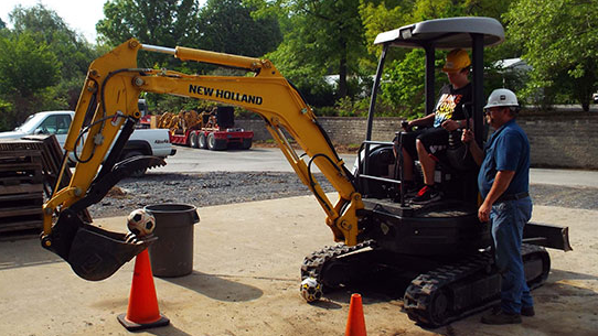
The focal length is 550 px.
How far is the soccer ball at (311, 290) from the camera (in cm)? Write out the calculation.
Opposite edges: (311, 277), (311, 303)
True span ≈ 27.5 cm
Span in pixels = 303 − 277 = 26 px
Depth = focal length × true span / span in pixels = 550 × 27.5 / 26 = 581.7 cm
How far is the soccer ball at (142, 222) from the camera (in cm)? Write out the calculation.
Opposite edges: (126, 223), (155, 223)
True span ≈ 25.8 cm
Span in pixels = 155 − 126 = 29 px
Depth = focal length × true span / span in pixels = 550 × 25.8 / 29 = 489.3 cm
